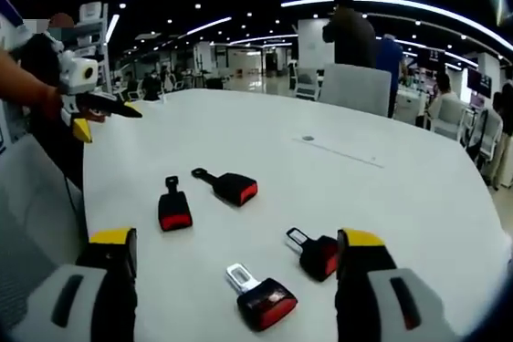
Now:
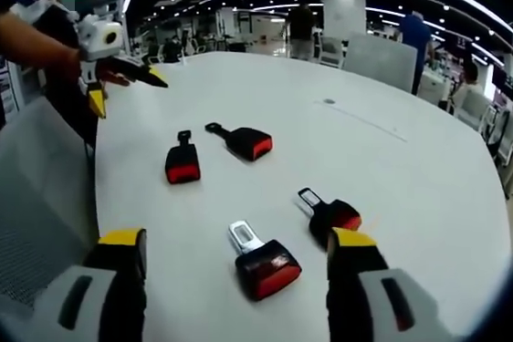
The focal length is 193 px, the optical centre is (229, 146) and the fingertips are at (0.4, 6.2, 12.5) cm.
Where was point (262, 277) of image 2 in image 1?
[263, 311]
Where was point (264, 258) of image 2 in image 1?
[262, 295]
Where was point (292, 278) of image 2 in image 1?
[290, 309]
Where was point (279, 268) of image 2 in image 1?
[278, 302]
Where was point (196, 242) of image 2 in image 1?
[196, 285]
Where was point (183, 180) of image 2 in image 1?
[175, 227]
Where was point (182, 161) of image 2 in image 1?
[173, 210]
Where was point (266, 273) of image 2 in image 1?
[266, 307]
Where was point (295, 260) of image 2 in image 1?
[291, 293]
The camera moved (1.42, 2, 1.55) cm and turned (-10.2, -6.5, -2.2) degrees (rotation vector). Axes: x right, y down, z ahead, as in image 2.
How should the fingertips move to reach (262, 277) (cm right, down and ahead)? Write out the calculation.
Same point in image 1: (263, 311)
Lens distortion: too large to triangulate
Estimated depth ≈ 13.0 cm
Right of the camera ≈ 2.7 cm
Down from the camera ≈ 10.8 cm
From the fingertips = (right, down, depth) - fingertips = (2.7, 10.8, 13.0) - (0.4, 6.2, 12.5) = (2.3, 4.6, 0.5) cm
Between the fingers? no
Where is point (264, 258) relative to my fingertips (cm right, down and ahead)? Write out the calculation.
Same point in image 1: (262, 295)
Lens distortion: too large to triangulate
Estimated depth ≈ 14.6 cm
Right of the camera ≈ 3.1 cm
Down from the camera ≈ 9.8 cm
From the fingertips = (right, down, depth) - fingertips = (3.1, 9.8, 14.6) - (0.4, 6.2, 12.5) = (2.7, 3.6, 2.1) cm
Between the fingers? no
